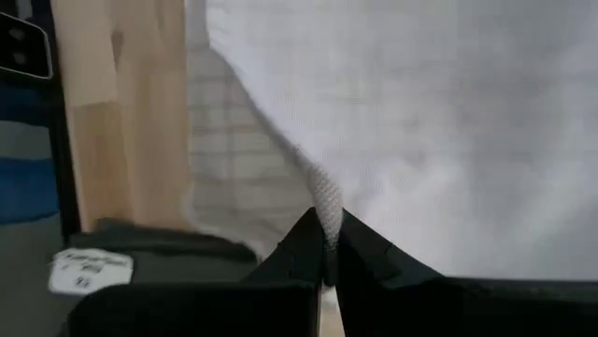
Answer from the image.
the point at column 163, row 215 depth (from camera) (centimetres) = 25.5
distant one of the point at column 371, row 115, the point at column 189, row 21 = point at column 189, row 21
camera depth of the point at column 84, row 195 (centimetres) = 26.7
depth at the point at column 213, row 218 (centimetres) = 24.9
